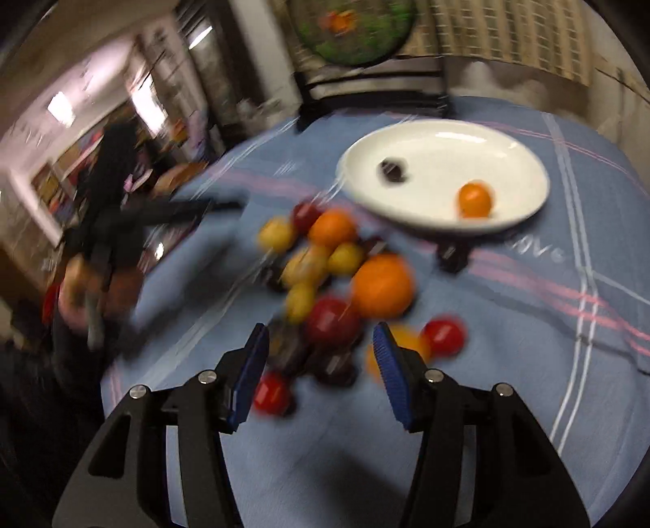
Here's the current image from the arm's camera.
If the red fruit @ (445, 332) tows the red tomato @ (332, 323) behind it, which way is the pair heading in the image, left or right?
right

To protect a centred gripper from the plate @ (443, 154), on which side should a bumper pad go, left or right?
right

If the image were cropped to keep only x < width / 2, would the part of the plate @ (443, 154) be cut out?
yes

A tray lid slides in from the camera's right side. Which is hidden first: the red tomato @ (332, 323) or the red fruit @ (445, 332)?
the red fruit

